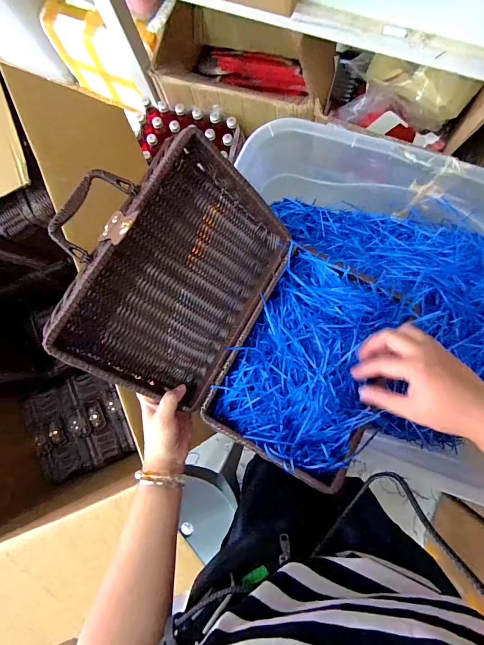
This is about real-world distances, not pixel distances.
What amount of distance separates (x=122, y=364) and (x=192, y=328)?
115 millimetres

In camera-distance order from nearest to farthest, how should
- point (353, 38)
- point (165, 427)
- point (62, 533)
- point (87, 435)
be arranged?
1. point (165, 427)
2. point (62, 533)
3. point (353, 38)
4. point (87, 435)

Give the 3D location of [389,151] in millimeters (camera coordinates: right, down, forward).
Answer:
(270, -314, 600)

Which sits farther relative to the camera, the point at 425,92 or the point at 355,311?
the point at 425,92

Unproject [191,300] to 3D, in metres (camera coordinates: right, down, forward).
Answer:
(-0.078, -0.034, 0.506)

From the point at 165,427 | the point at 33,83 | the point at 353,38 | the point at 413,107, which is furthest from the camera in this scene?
the point at 413,107

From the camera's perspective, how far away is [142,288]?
468 millimetres

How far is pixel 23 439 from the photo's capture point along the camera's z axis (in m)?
1.054

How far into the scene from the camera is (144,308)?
47.5 centimetres

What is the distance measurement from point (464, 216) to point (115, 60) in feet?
4.712

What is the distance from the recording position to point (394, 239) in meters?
0.725

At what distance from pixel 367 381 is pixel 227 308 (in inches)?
9.93

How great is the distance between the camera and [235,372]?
50.1cm

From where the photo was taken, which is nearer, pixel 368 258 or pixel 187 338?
pixel 187 338

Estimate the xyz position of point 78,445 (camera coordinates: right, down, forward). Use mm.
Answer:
(-569, 428, 1140)

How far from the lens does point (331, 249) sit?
0.861 meters

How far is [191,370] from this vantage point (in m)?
0.525

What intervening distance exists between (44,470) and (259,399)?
99.4cm

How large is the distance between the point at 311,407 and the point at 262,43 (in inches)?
55.54

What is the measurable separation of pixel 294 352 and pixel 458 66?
0.725 metres

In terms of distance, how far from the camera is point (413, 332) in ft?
1.223

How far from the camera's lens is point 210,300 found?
523 mm

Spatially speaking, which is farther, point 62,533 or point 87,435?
point 87,435
